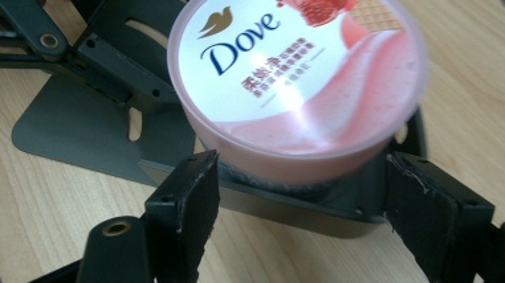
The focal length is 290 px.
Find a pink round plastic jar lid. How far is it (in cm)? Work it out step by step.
Position in the image: (298, 72)
Endpoints: (178, 91), (422, 91)
Apparent size = 422 - 178 = 244 px
Physical size ≈ 7.7 cm
Distance from the camera = focal length · physical size / apparent size = 290 · 7.7 / 244 = 9.2 cm
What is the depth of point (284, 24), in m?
0.111
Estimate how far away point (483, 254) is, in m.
0.067
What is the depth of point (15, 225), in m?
0.150
